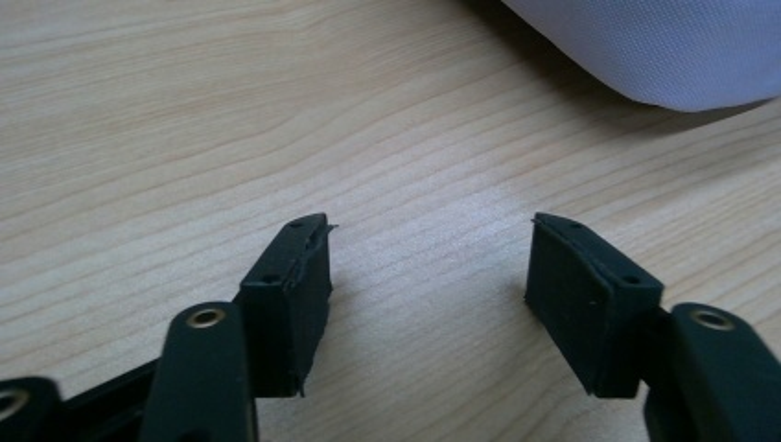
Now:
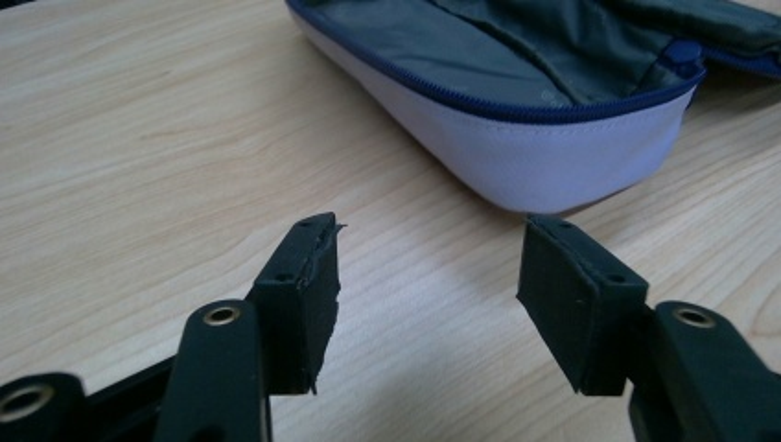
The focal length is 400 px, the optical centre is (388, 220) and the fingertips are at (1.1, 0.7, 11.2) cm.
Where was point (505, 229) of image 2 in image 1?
[619, 133]
